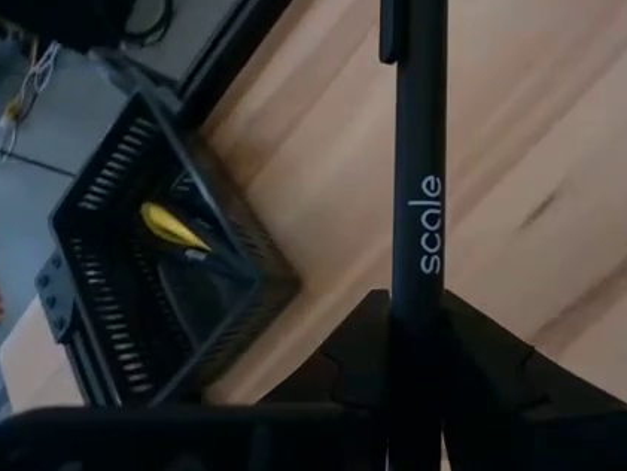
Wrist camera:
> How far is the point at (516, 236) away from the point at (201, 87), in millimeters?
Approximately 215 mm.
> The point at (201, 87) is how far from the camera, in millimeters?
Approximately 314 mm.
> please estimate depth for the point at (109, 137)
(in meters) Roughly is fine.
Approximately 0.30 m.
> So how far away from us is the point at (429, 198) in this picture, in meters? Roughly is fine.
Approximately 0.09 m.
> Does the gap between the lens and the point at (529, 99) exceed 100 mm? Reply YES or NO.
YES.
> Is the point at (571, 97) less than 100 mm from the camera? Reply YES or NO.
NO.
